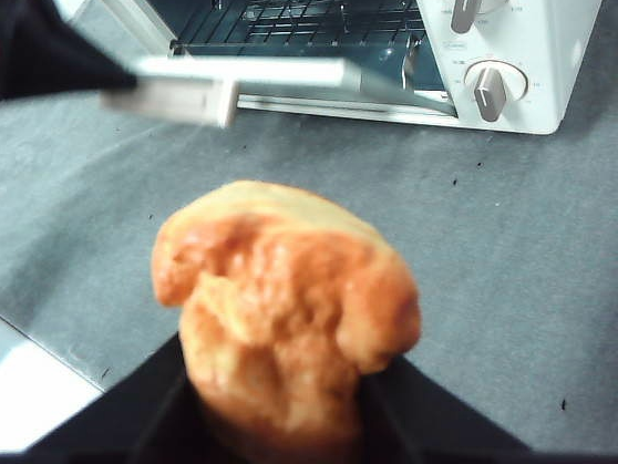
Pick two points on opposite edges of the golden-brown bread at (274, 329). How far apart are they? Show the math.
Actual size ≈ 4.2 cm
Endpoints: (185, 366), (410, 273)
Size in pixels = √((410 − 185)² + (366 − 273)²) = 243 px
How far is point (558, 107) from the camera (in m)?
0.316
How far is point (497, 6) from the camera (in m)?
0.262
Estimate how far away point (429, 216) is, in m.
0.372
